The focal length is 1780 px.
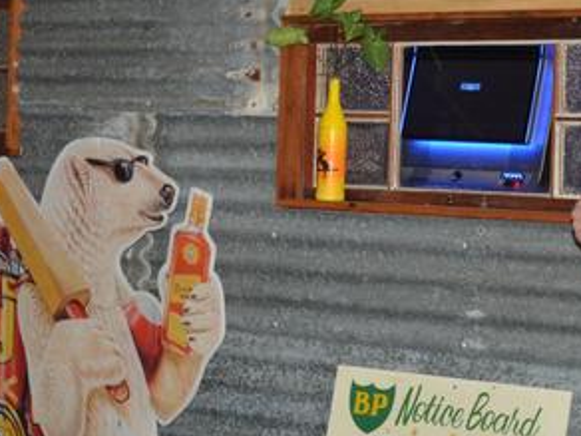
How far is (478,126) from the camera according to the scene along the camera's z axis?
515 cm

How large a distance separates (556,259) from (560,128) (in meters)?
0.38

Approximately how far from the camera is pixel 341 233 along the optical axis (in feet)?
17.3

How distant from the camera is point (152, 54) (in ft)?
18.7

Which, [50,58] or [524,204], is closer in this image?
[524,204]

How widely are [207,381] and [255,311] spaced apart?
0.93 ft

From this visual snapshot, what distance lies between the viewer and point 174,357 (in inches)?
221

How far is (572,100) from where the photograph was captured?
497cm

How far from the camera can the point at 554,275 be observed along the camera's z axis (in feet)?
16.0

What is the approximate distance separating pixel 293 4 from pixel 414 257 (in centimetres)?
89

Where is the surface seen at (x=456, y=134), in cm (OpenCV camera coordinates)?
(48, -24, 520)

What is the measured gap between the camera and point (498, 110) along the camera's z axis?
510 cm

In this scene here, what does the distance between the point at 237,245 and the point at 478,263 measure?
850mm

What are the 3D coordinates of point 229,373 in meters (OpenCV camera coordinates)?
(-0.19, 0.48, 5.50)

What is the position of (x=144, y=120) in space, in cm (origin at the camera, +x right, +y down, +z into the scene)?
(-47, -31, 571)

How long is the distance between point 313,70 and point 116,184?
781mm

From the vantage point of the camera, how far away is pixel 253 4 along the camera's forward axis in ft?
17.8

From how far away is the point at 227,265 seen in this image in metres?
5.52

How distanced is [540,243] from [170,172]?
1321 millimetres
